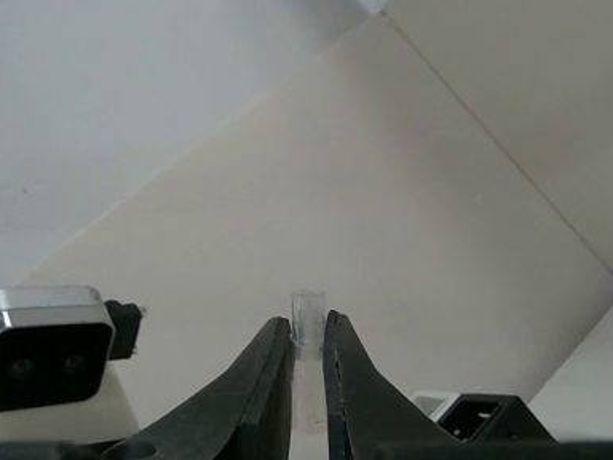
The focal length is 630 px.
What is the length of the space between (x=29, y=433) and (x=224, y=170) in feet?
2.10

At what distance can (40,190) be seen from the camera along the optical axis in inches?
31.53

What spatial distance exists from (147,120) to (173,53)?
104 mm

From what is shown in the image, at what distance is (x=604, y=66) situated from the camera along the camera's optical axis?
0.71 meters

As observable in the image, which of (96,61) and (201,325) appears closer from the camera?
(201,325)

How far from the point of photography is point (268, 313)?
81.6cm

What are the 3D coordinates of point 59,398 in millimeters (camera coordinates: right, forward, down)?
(-92, 238, 63)

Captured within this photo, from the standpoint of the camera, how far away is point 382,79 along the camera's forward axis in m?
0.93

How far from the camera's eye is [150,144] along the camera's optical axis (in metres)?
0.84

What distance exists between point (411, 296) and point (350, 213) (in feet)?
0.46

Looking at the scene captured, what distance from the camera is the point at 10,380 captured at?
0.22 metres

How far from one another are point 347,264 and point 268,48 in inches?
12.93

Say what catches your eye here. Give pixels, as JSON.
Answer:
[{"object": "small clear pen cap", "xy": [307, 307]}]

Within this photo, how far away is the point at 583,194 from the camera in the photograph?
2.845 feet

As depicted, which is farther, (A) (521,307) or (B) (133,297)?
(A) (521,307)

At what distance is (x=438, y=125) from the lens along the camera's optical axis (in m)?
0.93

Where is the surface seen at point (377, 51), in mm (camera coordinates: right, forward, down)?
(106, 940, -264)

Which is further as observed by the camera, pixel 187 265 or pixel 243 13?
pixel 243 13
